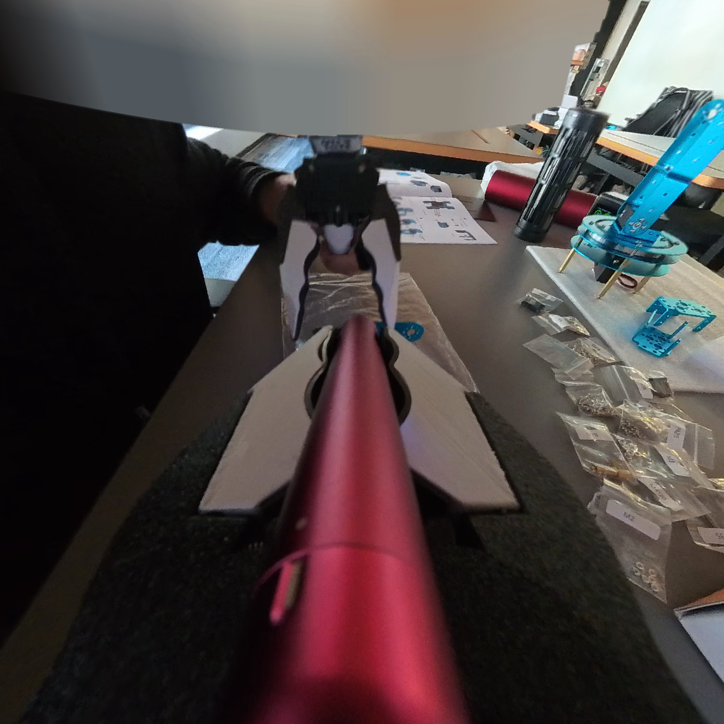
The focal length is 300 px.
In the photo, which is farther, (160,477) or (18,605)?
(18,605)

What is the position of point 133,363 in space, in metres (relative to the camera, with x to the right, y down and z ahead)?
(-0.191, 0.001, 0.254)

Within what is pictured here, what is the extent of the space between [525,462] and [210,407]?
0.776ft

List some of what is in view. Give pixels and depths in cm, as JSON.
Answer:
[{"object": "black cylinder", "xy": [556, 176], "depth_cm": 47.6}, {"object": "blue bracket", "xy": [683, 307], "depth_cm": 36.8}, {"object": "red electric screwdriver", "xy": [352, 509], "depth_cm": 4.9}, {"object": "open manual", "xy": [439, 223], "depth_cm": 56.0}]

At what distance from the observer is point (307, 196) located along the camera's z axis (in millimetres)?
260

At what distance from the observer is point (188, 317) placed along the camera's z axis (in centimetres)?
31.8

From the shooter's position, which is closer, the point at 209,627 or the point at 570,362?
the point at 209,627

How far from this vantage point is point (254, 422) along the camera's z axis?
0.083 m

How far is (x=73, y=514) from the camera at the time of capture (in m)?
0.213

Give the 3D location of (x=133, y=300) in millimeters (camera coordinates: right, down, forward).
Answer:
(-188, -50, 250)

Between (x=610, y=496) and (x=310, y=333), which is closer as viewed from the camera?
(x=610, y=496)

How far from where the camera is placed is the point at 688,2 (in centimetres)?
401.1

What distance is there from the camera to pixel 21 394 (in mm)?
180

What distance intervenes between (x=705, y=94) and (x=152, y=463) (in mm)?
4020

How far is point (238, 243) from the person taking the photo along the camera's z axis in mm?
449

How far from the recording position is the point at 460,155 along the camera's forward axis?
1083mm

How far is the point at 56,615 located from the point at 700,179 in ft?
6.223

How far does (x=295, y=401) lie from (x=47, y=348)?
204 mm
